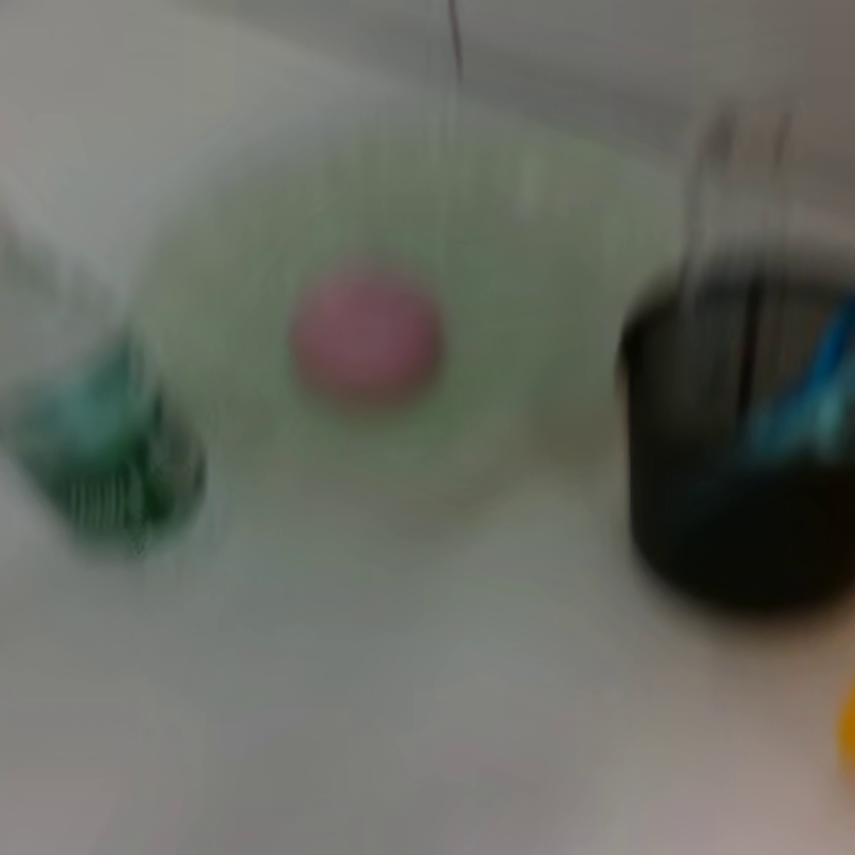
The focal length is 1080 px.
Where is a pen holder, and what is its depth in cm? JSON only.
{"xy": [752, 480], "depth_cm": 31.0}
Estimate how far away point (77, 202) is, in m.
0.600
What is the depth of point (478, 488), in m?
0.411
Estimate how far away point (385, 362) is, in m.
0.429
